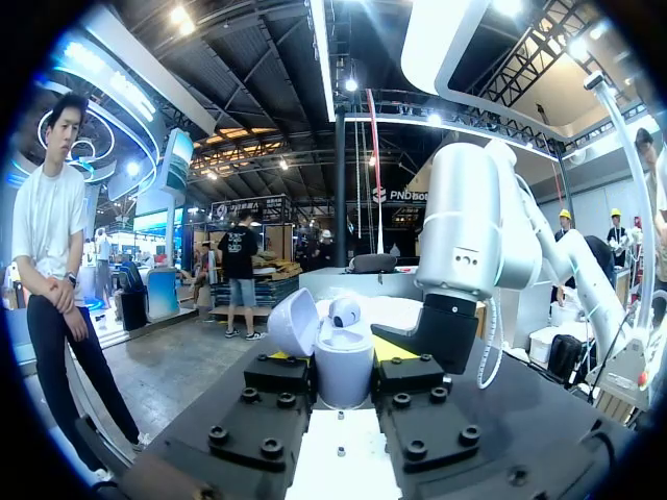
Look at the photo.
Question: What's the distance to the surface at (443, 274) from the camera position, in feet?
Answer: Approx. 0.7 feet

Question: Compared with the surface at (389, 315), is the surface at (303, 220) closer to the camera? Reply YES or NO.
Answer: NO

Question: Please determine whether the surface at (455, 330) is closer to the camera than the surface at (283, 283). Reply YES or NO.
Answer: YES

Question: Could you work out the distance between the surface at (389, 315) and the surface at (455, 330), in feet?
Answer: Approx. 2.7 feet

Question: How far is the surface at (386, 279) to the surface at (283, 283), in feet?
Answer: Approx. 7.4 feet

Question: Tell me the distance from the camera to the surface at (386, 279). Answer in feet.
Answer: Approx. 4.8 feet

